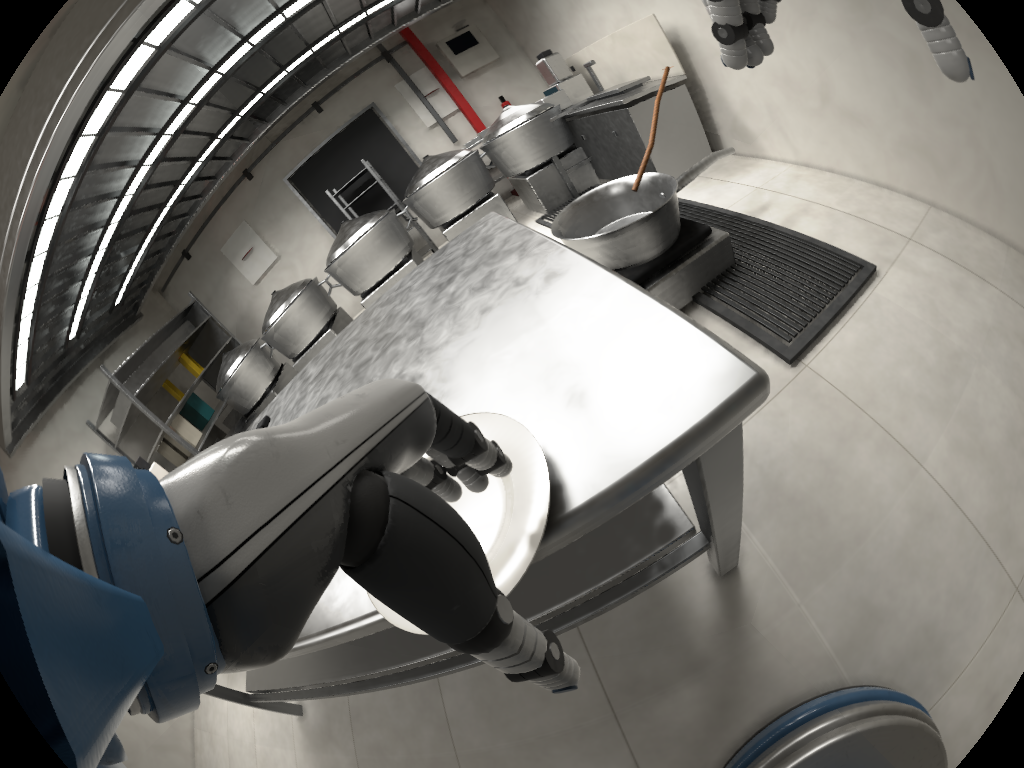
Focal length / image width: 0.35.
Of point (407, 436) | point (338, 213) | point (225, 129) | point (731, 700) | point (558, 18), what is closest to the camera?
point (407, 436)

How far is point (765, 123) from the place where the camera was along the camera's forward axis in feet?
5.631

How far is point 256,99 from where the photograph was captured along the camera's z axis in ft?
6.241

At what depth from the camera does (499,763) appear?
66.7cm

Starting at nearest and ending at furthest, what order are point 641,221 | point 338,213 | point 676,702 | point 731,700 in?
point 731,700
point 676,702
point 641,221
point 338,213

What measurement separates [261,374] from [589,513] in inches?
173.93

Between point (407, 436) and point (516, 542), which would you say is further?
point (516, 542)

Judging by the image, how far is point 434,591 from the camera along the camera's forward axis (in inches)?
3.69

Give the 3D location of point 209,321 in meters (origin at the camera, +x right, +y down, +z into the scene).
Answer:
(-4.179, -0.863, 3.581)

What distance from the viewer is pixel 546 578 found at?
758 mm

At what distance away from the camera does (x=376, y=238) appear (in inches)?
117.96

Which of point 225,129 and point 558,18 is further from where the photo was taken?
point 558,18

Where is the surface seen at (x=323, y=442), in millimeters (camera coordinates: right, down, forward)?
(-53, 16, 89)

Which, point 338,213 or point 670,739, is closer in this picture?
point 670,739

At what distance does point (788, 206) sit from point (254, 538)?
2595 mm

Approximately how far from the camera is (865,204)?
1160 mm

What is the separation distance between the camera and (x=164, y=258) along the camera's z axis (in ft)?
9.243

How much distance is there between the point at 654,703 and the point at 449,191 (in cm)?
377.0

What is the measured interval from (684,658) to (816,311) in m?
1.361

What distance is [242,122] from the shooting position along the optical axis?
6.635ft

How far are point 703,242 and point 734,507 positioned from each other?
56.06 inches

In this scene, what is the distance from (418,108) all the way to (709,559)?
560.8 centimetres

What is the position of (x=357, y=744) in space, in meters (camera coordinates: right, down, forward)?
(-0.677, 1.580, 0.858)
